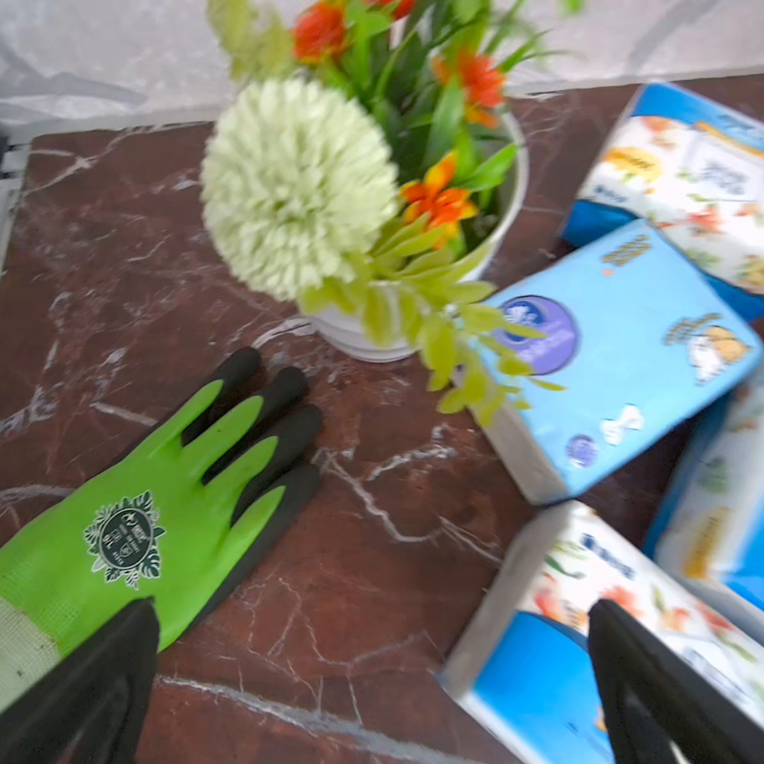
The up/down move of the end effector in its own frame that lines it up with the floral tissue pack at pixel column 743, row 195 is 6.6 centimeters up.
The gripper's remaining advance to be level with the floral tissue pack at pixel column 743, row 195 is 19.9 centimeters.
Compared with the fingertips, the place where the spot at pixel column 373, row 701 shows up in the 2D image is lower.
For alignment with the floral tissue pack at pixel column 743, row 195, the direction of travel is right.
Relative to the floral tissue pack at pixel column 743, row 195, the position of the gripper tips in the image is lower.
